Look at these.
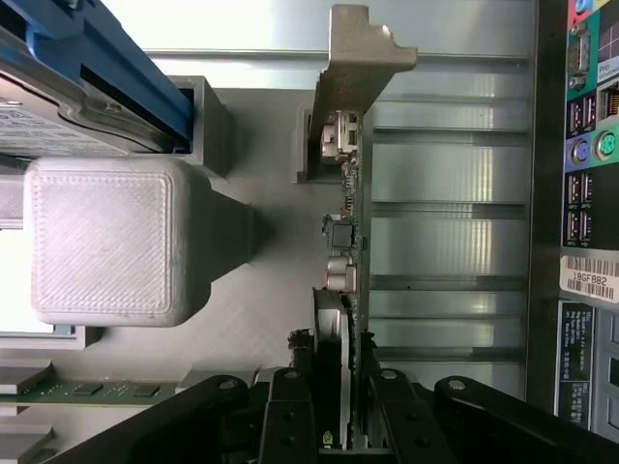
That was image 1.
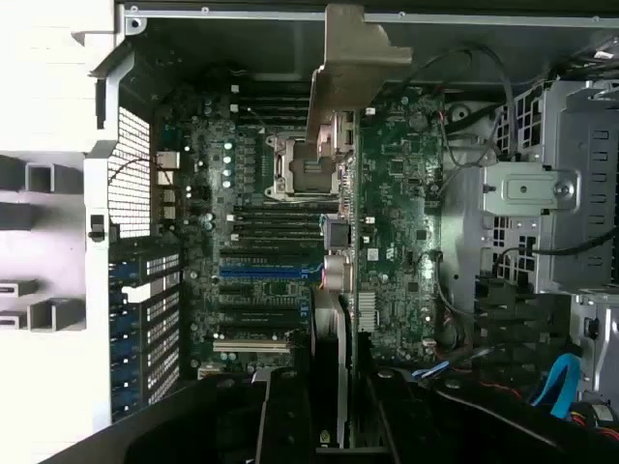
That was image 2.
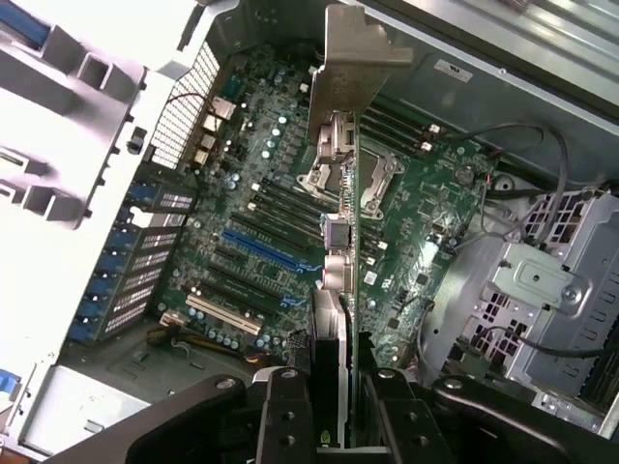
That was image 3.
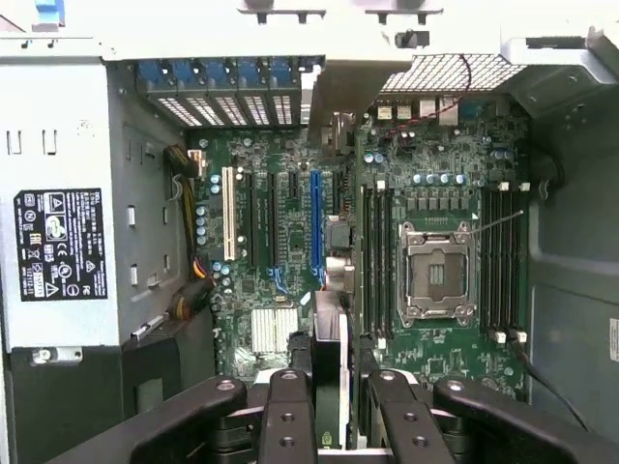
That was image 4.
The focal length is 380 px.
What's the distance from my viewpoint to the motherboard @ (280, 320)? 14.2 in.
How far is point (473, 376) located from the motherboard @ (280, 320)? 7.8 in.
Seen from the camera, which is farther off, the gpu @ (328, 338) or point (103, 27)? Point (103, 27).
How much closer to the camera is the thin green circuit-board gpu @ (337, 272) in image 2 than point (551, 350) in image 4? 7.4 in.
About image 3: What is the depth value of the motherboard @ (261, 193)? 16.1 in.
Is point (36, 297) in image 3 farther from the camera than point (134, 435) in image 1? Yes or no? Yes.
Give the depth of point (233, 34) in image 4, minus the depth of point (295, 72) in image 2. -7.3 in.
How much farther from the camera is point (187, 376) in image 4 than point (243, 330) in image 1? 2.8 in.
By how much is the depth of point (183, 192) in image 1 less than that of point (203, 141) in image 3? 13.1 in.
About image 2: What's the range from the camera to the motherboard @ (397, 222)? 16.4 in.
